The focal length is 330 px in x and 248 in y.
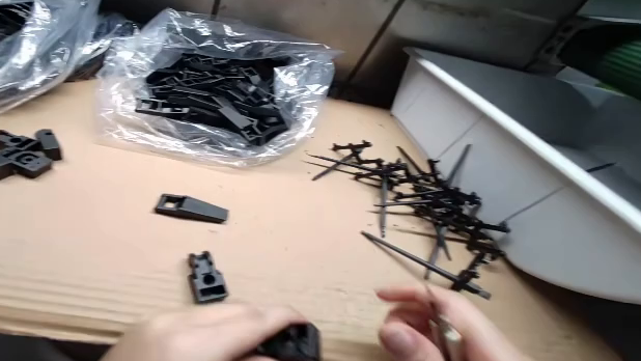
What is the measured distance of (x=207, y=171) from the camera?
11.59 inches

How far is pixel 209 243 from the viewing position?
238 mm

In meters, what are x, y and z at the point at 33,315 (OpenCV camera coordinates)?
(-0.153, 0.098, 0.161)

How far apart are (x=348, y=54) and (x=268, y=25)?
6.77 inches

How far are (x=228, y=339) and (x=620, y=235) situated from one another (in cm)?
25.8

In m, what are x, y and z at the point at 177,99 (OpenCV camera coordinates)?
(-0.137, -0.103, 0.288)

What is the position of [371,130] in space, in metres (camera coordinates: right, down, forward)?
(0.065, -0.092, 0.472)

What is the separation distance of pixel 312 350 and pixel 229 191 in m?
0.160

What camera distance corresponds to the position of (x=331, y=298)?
248mm

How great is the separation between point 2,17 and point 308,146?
1.247 ft

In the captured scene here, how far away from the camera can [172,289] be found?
0.203 metres

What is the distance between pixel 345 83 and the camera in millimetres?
608

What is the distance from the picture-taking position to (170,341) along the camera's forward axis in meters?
0.134

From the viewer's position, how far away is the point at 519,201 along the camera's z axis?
1.101 feet

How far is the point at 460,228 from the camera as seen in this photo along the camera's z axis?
0.355m

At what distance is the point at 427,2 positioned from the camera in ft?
1.632
